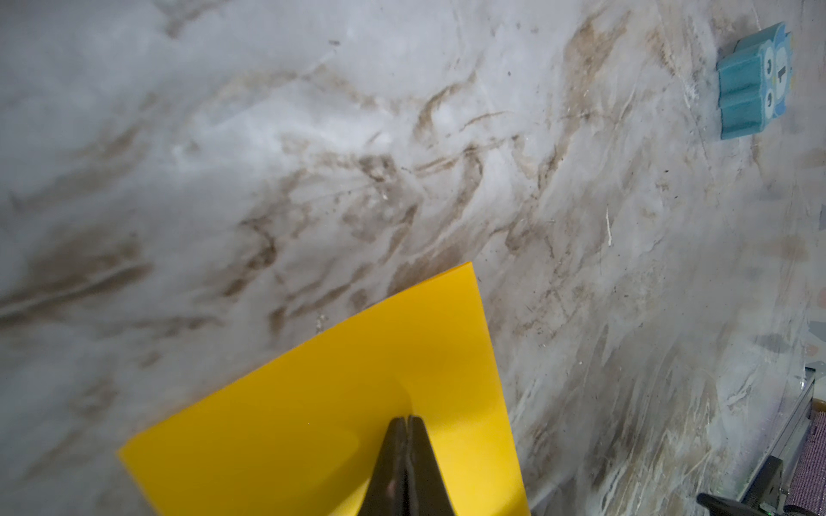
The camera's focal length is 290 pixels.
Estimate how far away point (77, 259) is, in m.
0.058
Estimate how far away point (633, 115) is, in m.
0.147
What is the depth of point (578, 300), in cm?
13.9
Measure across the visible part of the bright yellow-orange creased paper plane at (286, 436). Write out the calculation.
True span ≈ 11.2 cm
Endpoints: (131, 472), (501, 388)
Span in the image = √((501 − 131)² + (472 − 388)²) = 379 px
